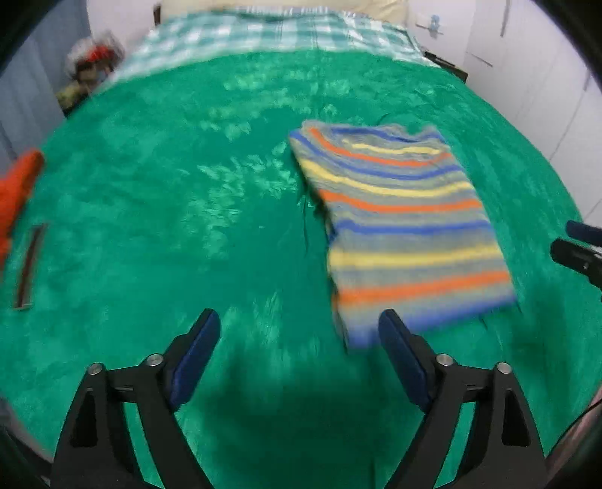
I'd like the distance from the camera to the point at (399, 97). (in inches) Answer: I'd say 15.2 inches.
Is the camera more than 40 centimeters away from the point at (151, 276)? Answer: no
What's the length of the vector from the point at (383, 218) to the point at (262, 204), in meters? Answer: Straight line: 0.115 meters.
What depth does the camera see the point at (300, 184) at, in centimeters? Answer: Somewhere near 23.7 centimeters.
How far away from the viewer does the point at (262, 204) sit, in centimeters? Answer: 22.4 centimeters.
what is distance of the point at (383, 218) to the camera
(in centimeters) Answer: Depth: 18.9 centimeters.
